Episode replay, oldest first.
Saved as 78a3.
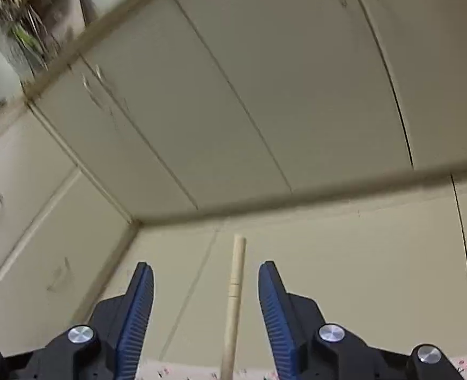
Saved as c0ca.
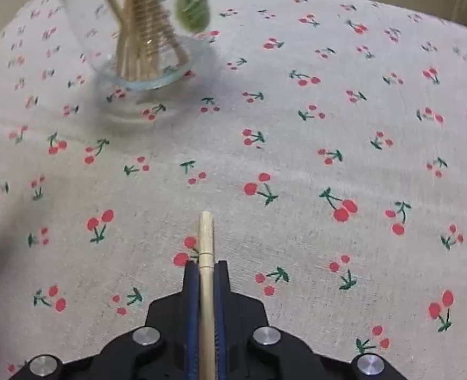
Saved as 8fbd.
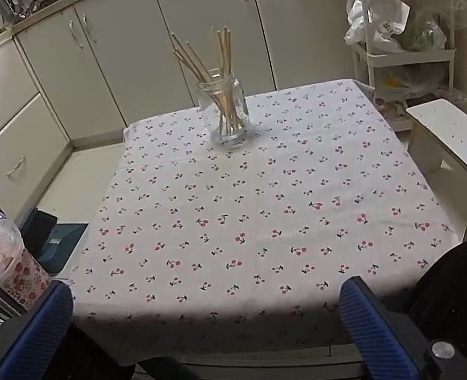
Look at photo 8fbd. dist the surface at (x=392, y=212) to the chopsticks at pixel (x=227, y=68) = 36.4 cm
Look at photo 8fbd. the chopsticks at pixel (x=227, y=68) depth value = 55.5 cm
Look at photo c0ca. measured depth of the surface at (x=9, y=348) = 11.2 cm
